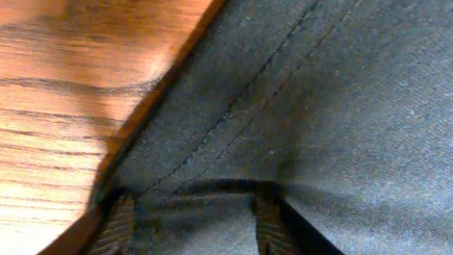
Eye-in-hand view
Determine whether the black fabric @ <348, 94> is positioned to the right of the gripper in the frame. Yes
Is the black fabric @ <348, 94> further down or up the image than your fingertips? Up
